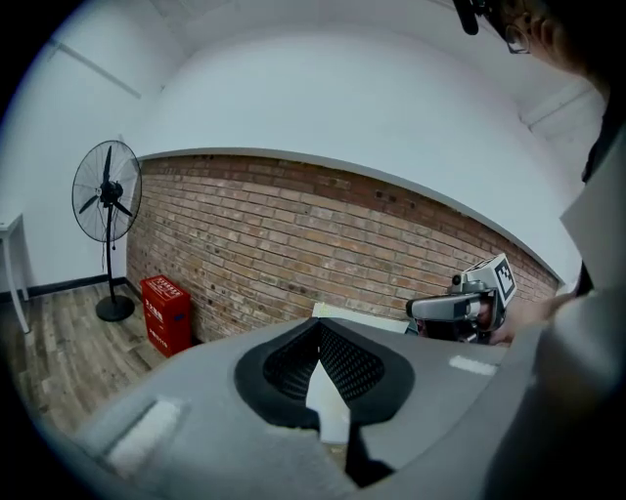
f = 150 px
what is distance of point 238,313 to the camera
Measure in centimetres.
80.5 centimetres
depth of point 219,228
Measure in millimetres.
792 millimetres
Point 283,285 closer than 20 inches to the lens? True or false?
false
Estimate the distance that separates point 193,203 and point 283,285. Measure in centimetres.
82.6 centimetres
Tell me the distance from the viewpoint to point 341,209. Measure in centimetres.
71.6 centimetres
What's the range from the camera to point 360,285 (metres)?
0.721 metres
